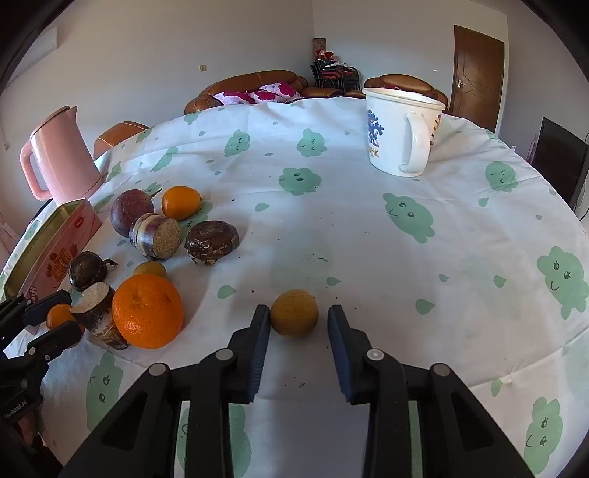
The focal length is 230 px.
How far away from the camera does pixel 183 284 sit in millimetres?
151

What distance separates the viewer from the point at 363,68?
2872 mm

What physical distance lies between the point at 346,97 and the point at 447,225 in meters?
0.283

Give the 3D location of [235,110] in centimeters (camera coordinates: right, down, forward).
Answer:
(-10.9, -25.4, 33.1)

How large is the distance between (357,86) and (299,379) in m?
4.355

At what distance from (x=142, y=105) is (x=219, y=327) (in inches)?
109.03

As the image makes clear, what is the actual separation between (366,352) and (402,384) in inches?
0.85

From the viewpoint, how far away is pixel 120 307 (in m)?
0.098

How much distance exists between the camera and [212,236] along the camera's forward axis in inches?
5.90

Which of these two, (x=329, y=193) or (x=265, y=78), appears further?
(x=265, y=78)

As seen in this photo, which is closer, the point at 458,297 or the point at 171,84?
the point at 458,297

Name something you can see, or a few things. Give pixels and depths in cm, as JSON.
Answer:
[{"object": "yellow fruit", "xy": [295, 313], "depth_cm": 11.0}]

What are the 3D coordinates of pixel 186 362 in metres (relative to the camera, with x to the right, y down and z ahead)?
(-0.065, 0.065, 0.111)

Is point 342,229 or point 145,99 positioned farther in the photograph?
point 145,99

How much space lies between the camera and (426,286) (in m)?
0.134

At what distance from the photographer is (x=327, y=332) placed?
12.1 centimetres

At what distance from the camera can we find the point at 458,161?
22.6 centimetres

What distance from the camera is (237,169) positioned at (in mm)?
266
